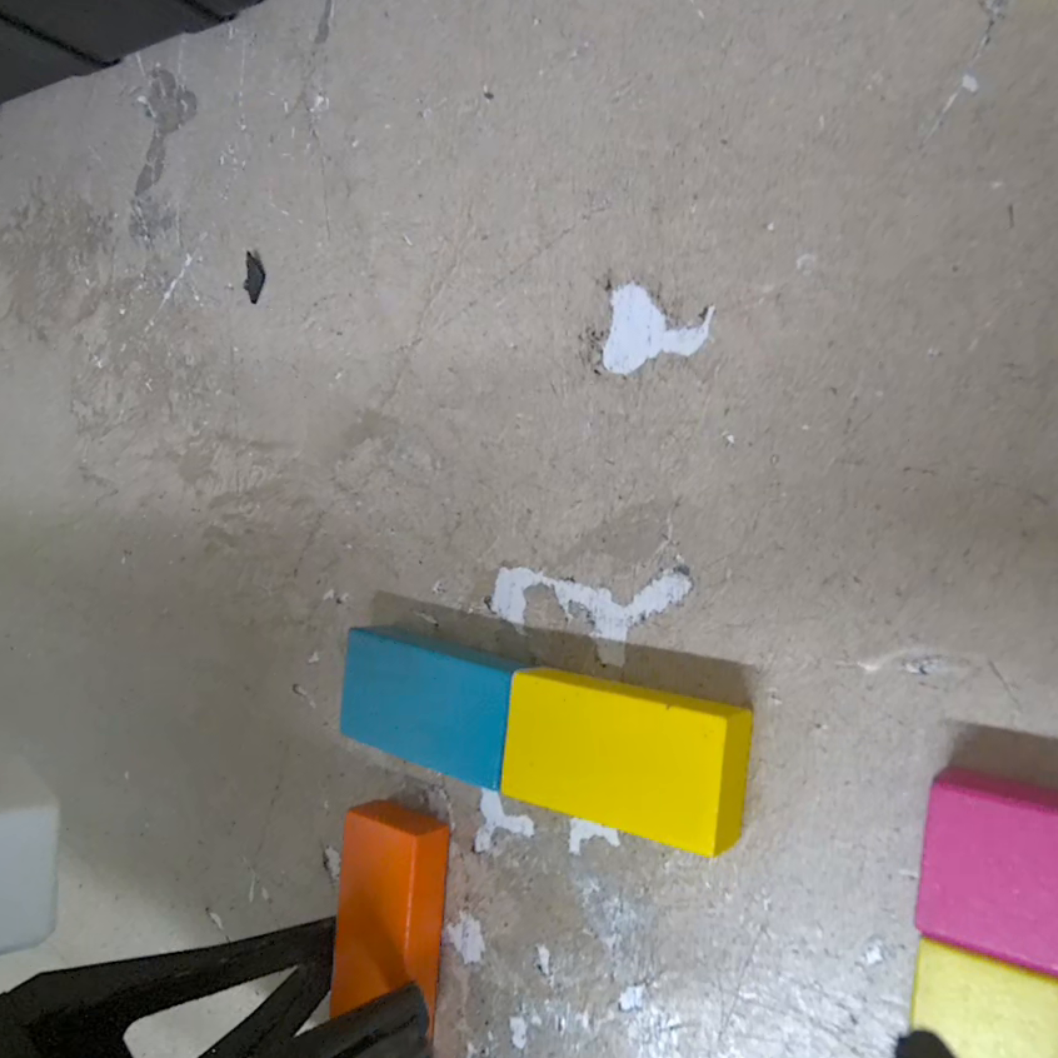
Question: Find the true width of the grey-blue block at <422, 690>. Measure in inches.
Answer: 1.2 in

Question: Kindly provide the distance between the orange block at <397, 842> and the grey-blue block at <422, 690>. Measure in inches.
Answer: 1.6 in

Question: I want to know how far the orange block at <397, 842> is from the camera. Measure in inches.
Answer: 9.2 in

